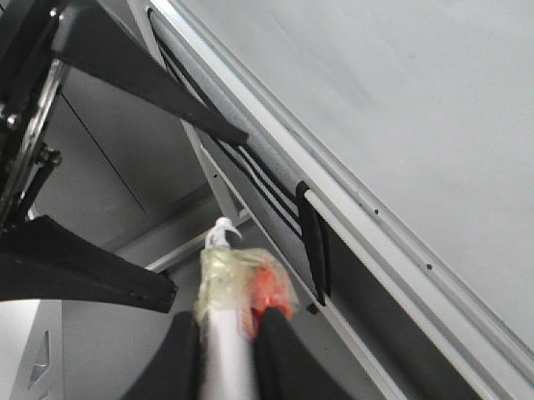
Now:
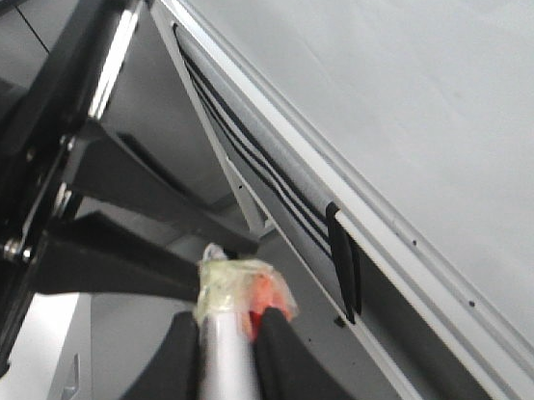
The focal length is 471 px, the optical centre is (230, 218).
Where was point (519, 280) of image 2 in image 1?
[468, 237]
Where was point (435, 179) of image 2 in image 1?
[393, 144]
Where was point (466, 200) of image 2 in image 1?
[420, 162]
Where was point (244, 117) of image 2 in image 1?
[217, 100]
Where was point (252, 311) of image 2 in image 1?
moved
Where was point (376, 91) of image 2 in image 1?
[339, 59]
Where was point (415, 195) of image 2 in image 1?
[376, 163]
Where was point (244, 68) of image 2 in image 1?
[217, 49]
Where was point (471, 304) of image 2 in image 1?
[428, 267]
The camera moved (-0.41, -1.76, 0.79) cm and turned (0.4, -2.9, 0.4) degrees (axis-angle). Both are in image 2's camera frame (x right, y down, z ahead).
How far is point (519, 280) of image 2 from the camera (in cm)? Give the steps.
In image 1: (468, 237)
Lens distortion: small
Corrected for the turn = (468, 237) rotated by (-0.4, 2.9, -0.4) degrees = (499, 239)
Disparity in y = 239 - 280 = -41 px
Pixels from centre = 239 - 218 = 21 px
Depth = (focal length × move down - pixels from centre × move ahead) / disparity = (471 × (-1.76) - 21 × 0.79) / (-41) = (-828.96 - 16.59) / (-41) = -845.55 / (-41) = 20.6 cm
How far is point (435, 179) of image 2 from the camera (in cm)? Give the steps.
In image 1: (393, 144)
Lens distortion: small
Corrected for the turn = (393, 144) rotated by (-0.4, 2.9, -0.4) degrees = (419, 145)
Disparity in y = 145 - 179 = -34 px
Pixels from centre = 145 - 218 = -73 px
Depth = (focal length × move down - pixels from centre × move ahead) / disparity = (471 × (-1.76) - (-73) × 0.79) / (-34) = (-828.96 - (-57.67)) / (-34) = -771.29 / (-34) = 22.7 cm
